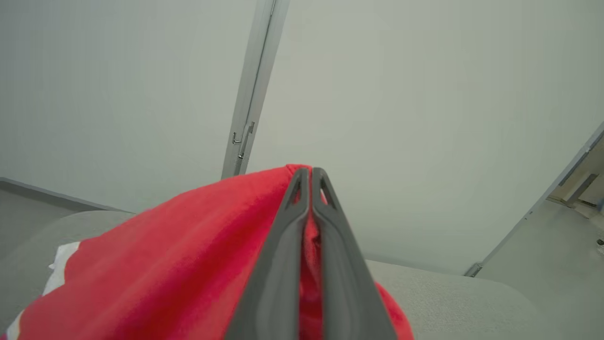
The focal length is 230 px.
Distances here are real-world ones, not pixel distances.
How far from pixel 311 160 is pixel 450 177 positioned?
16.29 inches

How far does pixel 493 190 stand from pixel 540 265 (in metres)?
1.528

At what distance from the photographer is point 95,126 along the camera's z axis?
56.7 centimetres

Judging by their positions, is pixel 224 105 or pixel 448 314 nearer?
pixel 448 314

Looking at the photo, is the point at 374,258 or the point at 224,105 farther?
the point at 374,258

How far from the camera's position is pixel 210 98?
55.2 cm

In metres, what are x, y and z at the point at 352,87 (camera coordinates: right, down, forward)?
(0.123, -0.184, 0.557)

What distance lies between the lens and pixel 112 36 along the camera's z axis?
0.482m

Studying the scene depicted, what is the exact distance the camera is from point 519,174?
663 millimetres

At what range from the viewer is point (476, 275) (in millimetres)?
845

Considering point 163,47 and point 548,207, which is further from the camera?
point 548,207

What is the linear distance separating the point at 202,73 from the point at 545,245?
2.719 meters

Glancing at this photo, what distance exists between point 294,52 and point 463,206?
0.680 meters

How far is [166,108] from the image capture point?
1.826ft

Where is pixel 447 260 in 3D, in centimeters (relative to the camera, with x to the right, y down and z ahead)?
(52.4, 35.0, 81.4)

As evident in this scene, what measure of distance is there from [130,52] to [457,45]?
29.23 inches

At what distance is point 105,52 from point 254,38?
0.336 m

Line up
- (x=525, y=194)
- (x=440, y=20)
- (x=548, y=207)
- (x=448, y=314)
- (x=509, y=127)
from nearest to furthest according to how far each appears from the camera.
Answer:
(x=448, y=314)
(x=440, y=20)
(x=509, y=127)
(x=525, y=194)
(x=548, y=207)

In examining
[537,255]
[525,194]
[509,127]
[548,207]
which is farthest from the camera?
[548,207]

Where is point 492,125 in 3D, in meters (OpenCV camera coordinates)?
(0.509, -0.101, 0.599)

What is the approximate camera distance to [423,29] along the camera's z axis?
504mm

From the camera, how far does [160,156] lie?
2.004ft

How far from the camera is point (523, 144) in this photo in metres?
0.621
